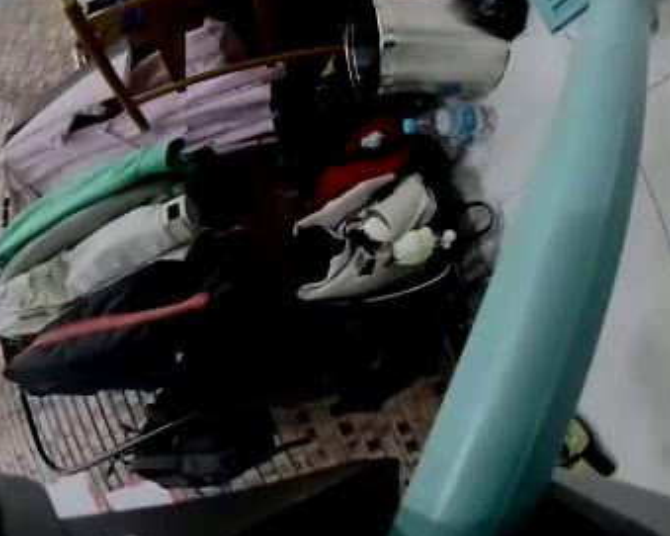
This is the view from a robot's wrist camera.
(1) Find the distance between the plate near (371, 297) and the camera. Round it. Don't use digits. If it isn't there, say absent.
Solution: absent
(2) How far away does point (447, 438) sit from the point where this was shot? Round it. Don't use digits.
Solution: two inches
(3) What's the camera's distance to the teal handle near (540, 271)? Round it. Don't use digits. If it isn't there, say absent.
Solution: two inches
